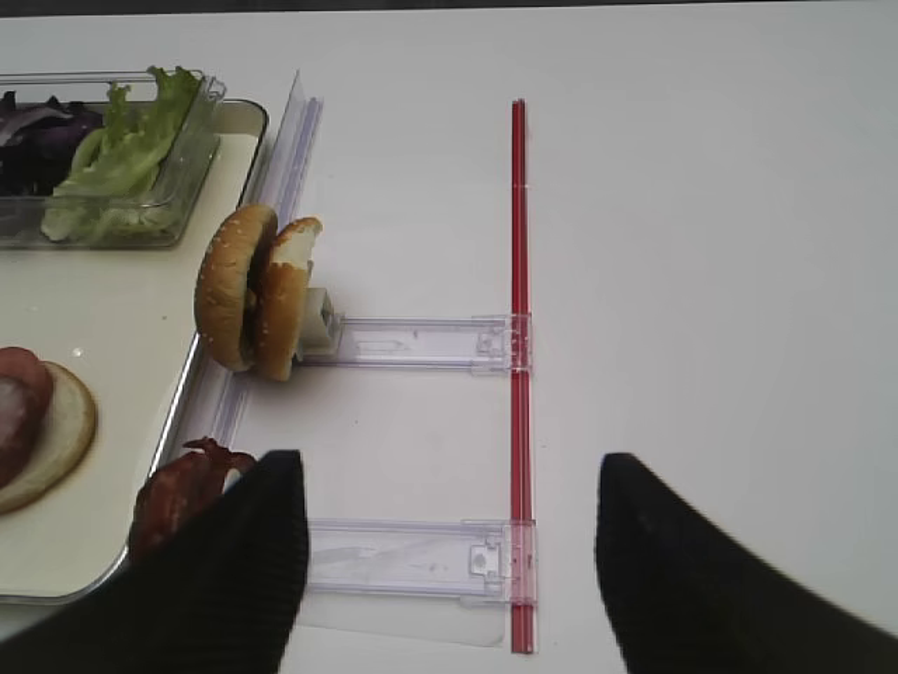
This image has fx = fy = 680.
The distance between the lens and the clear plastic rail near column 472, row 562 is 33.1 centimetres.
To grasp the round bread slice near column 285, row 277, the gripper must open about 2.3 centimetres.
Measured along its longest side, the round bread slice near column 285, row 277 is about 8.6 centimetres.
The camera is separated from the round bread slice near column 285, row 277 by 34.1 centimetres.
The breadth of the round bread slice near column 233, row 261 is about 2.9 centimetres.
